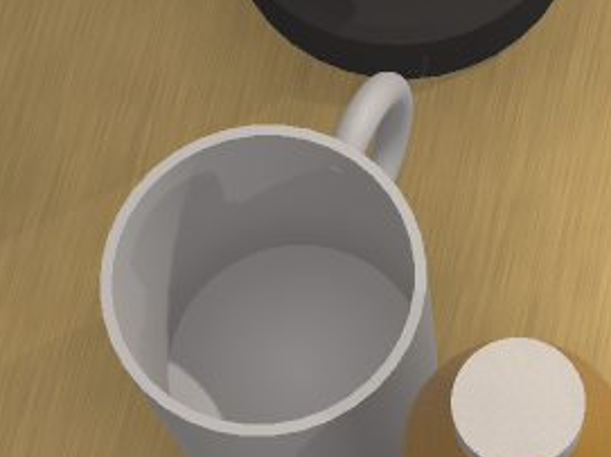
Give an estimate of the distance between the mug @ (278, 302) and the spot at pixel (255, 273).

0.5 inches.

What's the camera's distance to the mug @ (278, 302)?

24.6 inches.

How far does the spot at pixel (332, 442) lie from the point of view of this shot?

21.2 inches.

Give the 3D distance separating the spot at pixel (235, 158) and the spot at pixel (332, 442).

3.2 inches.

